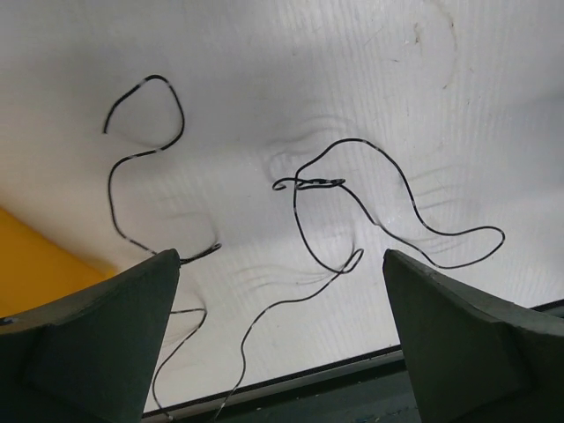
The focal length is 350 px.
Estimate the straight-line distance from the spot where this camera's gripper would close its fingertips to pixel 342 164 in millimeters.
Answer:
69

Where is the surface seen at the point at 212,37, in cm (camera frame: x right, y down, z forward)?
(-3.1, -7.7, 14.8)

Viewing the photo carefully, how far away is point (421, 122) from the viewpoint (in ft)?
0.597

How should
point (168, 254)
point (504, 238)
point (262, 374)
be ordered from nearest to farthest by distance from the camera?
point (168, 254) → point (504, 238) → point (262, 374)

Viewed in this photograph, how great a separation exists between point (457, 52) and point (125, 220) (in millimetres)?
192

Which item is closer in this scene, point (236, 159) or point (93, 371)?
point (93, 371)

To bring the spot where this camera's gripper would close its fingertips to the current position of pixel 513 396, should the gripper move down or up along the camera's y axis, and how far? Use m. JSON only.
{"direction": "down", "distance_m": 0.018}

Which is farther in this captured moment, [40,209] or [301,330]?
[301,330]

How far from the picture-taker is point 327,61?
15.9cm

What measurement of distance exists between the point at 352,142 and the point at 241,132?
0.058 meters

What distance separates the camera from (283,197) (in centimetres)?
19.6

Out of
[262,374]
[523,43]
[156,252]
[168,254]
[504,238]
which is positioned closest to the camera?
[168,254]

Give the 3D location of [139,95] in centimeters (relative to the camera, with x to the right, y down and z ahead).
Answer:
(-6.6, -5.6, 15.7)

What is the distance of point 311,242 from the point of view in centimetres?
21.7

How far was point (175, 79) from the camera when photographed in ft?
0.510

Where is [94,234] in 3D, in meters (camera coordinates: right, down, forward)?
(-0.107, 0.010, 0.194)

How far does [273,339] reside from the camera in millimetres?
264

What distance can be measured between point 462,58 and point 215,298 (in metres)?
0.198

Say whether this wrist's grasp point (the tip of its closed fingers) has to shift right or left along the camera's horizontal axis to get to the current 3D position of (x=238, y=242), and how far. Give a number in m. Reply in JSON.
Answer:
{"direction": "left", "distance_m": 0.026}

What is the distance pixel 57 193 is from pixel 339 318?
20.0 cm

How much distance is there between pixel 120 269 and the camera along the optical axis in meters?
0.208

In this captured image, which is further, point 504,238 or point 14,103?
point 504,238

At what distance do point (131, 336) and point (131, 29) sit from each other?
0.122 meters

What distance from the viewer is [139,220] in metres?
0.193

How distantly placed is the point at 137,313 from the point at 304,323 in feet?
0.559

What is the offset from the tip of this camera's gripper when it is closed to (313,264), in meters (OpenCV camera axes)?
(0.021, 0.014, 0.078)

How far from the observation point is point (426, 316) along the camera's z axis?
10.5 cm
